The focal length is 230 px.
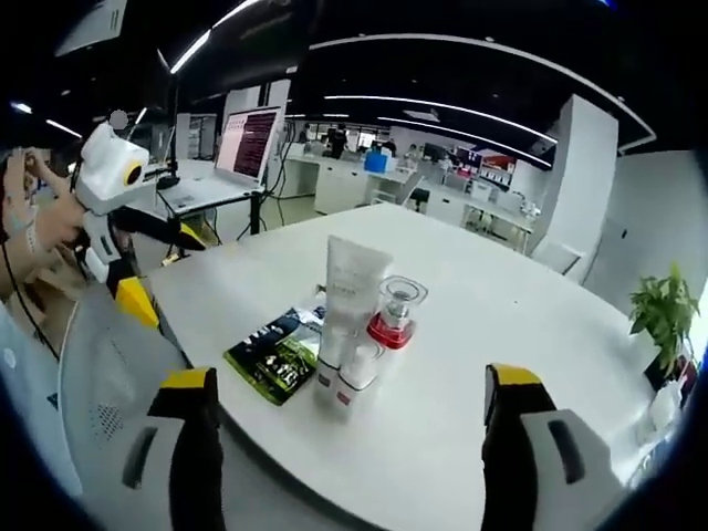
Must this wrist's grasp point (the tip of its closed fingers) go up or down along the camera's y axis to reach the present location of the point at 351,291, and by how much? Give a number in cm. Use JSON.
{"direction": "up", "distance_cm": 3.3}

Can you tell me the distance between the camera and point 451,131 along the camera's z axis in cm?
428.6

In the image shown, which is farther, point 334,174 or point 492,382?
point 334,174

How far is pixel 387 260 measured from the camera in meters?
0.192

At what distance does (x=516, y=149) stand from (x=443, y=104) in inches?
77.27

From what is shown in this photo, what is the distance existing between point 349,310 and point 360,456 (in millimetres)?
163

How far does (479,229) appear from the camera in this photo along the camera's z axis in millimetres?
3879

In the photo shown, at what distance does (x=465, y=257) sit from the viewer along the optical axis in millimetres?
727

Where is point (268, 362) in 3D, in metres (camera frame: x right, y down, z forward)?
(-0.110, 0.127, 0.275)

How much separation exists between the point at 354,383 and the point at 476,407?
20.4 cm

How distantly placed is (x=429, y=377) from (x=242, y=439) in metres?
0.257

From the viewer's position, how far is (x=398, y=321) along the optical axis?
0.621 ft

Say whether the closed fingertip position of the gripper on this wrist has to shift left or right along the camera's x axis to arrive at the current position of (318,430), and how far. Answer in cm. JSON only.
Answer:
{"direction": "left", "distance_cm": 4.8}

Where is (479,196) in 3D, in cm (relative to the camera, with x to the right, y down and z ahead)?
(161.8, -88.4, 254.5)

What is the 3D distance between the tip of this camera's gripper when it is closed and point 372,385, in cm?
9.2

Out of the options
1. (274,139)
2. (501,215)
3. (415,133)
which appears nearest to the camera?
(274,139)

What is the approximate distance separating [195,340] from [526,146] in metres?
6.047

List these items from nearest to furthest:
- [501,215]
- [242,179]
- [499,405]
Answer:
1. [499,405]
2. [242,179]
3. [501,215]

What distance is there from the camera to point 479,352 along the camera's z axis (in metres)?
0.346

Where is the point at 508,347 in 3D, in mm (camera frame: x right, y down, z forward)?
(302, 158, 356)

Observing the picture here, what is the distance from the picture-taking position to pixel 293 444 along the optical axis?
0.188m

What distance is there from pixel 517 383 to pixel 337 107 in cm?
581.4

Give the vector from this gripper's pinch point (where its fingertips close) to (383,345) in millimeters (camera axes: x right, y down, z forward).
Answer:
(16, 12, 62)

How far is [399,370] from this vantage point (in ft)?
0.992

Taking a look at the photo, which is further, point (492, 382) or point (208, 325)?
point (208, 325)

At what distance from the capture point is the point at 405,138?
477.4cm

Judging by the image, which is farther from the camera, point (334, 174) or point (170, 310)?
point (334, 174)
